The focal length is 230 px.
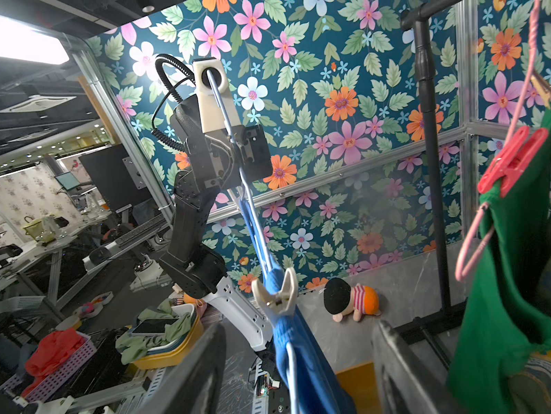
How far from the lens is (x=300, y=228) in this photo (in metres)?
0.88

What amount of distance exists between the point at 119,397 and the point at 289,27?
3.946 ft

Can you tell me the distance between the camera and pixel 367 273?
88.9 centimetres

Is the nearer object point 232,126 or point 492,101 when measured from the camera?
point 232,126

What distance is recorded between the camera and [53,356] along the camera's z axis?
1.23 metres

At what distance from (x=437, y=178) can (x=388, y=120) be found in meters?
0.33

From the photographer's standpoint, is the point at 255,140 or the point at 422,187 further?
the point at 422,187

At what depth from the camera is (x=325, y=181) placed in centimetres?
77.1

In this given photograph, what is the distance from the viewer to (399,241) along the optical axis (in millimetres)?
891

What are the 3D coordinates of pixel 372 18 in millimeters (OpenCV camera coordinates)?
(264, -475, 595)

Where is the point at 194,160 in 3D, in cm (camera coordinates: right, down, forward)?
(-10.4, -5.7, 31.0)

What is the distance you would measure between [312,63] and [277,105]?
148 millimetres

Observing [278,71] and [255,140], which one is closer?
[255,140]

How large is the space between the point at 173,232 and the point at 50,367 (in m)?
1.28

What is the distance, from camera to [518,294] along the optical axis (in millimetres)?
226

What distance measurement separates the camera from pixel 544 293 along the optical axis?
0.790 ft

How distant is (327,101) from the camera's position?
68.9cm
